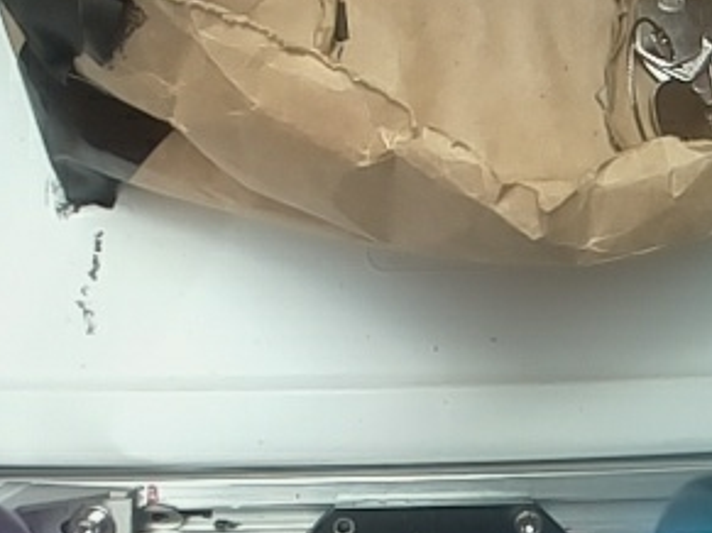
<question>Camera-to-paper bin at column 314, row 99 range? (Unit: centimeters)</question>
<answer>around 15.9 cm</answer>
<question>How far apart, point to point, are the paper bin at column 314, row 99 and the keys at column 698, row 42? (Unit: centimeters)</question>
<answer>around 18.4 cm</answer>
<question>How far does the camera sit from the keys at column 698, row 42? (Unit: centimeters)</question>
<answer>around 28.3 cm</answer>
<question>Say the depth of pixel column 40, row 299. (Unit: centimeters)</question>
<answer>around 28.3 cm</answer>
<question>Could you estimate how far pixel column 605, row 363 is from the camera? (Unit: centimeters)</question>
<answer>around 28.5 cm</answer>
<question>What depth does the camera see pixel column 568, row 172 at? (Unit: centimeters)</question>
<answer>around 28.7 cm</answer>
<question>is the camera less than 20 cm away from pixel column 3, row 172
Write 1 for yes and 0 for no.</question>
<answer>0</answer>
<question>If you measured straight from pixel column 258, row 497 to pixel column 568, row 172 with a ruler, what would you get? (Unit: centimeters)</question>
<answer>around 15.8 cm</answer>
